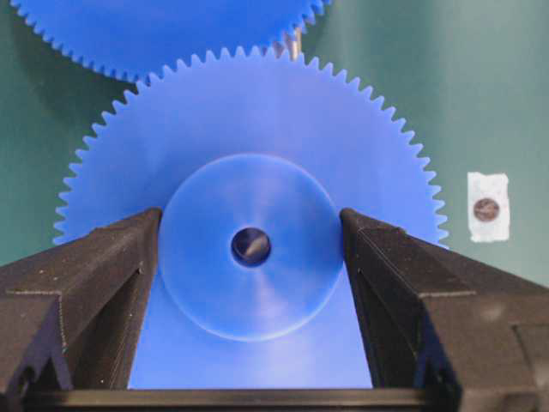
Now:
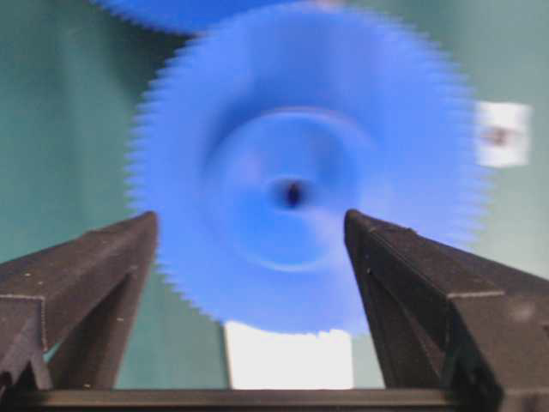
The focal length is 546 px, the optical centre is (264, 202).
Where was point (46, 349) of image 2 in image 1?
on the gripper
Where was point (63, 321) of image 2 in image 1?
on the gripper
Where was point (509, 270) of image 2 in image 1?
on the gripper
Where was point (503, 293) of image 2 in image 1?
on the gripper
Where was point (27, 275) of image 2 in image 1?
on the gripper
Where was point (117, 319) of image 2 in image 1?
on the gripper
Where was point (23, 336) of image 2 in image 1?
on the gripper
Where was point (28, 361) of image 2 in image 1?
on the gripper
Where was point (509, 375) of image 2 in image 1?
on the gripper
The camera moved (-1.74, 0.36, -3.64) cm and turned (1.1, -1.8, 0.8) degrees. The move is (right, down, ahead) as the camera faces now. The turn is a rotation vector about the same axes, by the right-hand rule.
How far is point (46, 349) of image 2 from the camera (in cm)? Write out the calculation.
Same point in image 1: it moves with the camera, so can't triangulate
Depth ≈ 9.1 cm
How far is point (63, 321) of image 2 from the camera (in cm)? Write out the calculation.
Same point in image 1: it moves with the camera, so can't triangulate
Depth ≈ 9.8 cm
